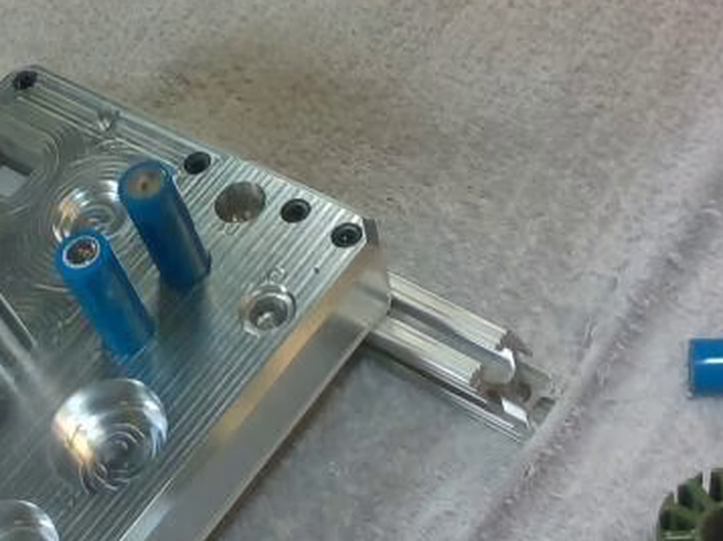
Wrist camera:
**Compared to 30 millimetres, is the smooth blue cylinder at [90, 268] wider? (Y/N)**
N.

**Find the depth of the smooth blue cylinder at [90, 268]. Give it in mm.**
374 millimetres.

